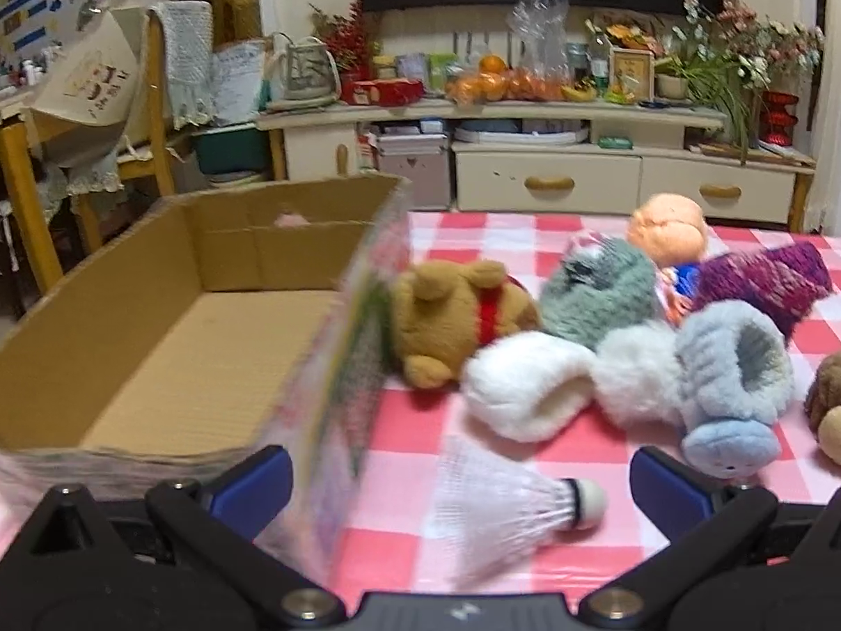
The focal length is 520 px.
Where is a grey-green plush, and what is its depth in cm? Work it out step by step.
Pixel: (599, 294)
Endpoints: (539, 319), (655, 267)
Size in the image = sqrt((655 - 539)^2 + (319 - 267)^2) = 127 px
Real size: about 7.9 cm
Depth = focal length * real size / size in the image = 520 * 7.9 / 127 = 32.3 cm
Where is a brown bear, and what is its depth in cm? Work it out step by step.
Pixel: (453, 315)
Endpoints: (395, 351), (508, 272)
Size in the image = sqrt((508 - 395)^2 + (351 - 272)^2) = 138 px
Real size: about 7.8 cm
Depth = focal length * real size / size in the image = 520 * 7.8 / 138 = 29.4 cm
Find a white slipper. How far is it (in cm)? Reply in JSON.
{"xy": [526, 395], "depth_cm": 24.8}
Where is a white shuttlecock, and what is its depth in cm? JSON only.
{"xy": [516, 503], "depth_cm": 21.5}
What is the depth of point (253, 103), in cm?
141.7
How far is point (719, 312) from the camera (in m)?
0.247
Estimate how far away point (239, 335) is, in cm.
35.9
